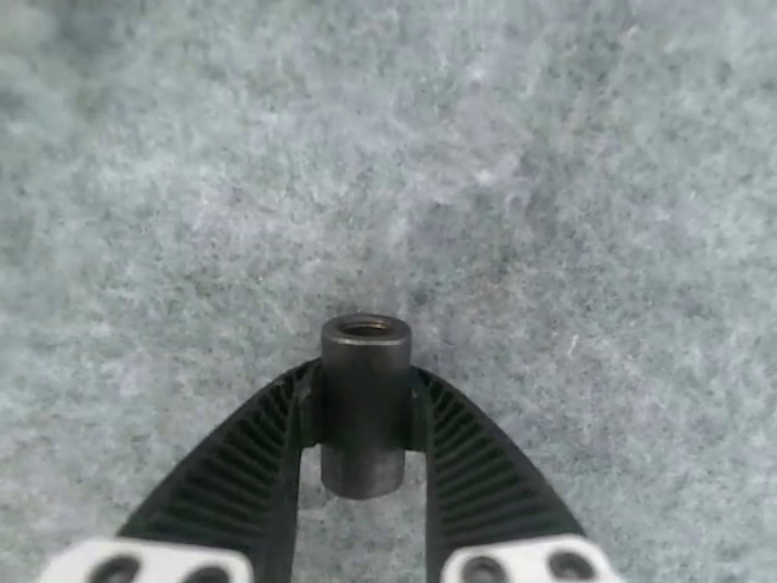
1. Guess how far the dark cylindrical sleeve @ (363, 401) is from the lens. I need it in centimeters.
Roughly 11.1 centimeters
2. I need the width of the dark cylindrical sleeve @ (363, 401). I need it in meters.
Roughly 0.018 meters
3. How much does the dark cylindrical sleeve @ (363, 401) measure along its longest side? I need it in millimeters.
Roughly 39 millimeters
